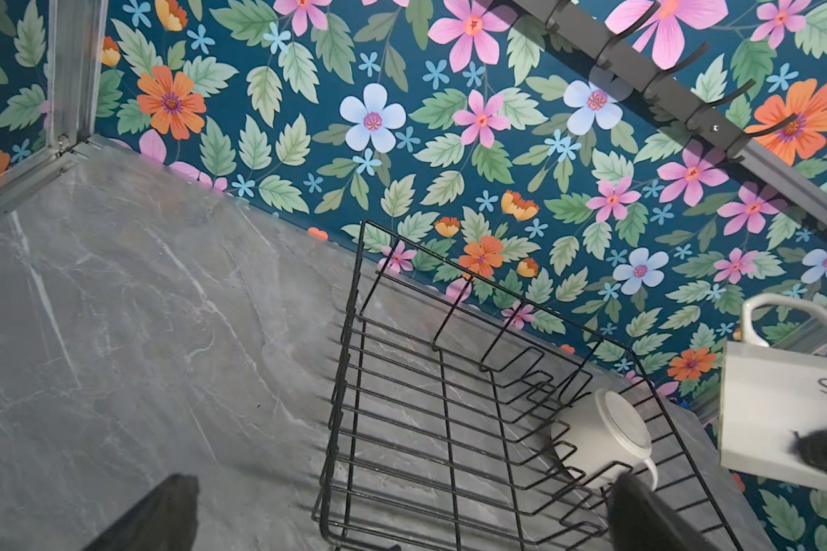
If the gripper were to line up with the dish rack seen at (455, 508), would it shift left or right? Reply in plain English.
To center on the dish rack seen at (455, 508), the arm must translate right.
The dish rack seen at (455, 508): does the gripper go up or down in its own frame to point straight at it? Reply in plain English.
In the gripper frame, the vertical direction toward the dish rack seen at (455, 508) is down.
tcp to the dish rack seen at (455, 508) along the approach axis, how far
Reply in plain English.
Measured along the approach axis, the fingertips are short of the dish rack seen at (455, 508) by 21.1cm.
